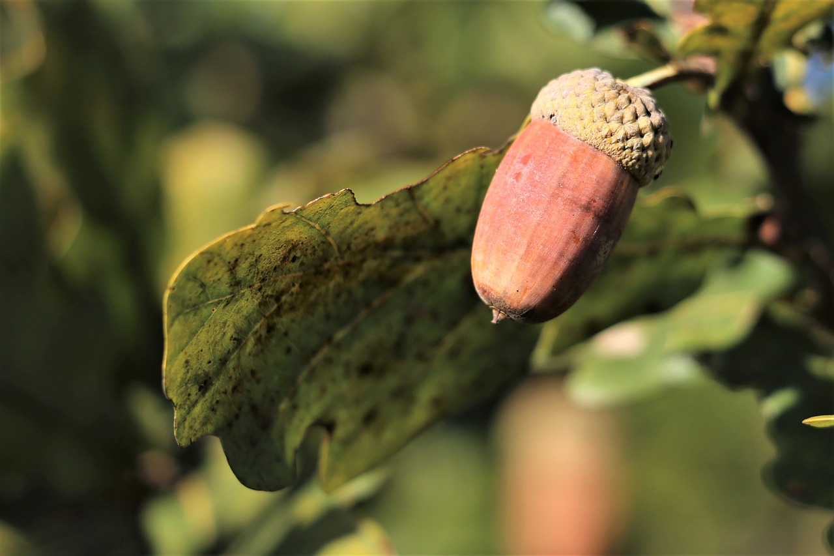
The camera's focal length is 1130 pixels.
What gripper opening do I need for the green oak leaf located at [337, 329]?
Looks like 4.0 centimeters.

Grasp planning: width of the acorn located at [565, 193]?
About 1.6 centimeters.

Next: overall length of the acorn located at [565, 193].
close to 3.1 centimeters

How long is the acorn cap located at [608, 119] at its longest point?
It measures roughly 1.6 centimeters.

How far is the acorn located at [565, 193] from the acorn cap located at [608, 119]?
It's about 1.1 centimeters.

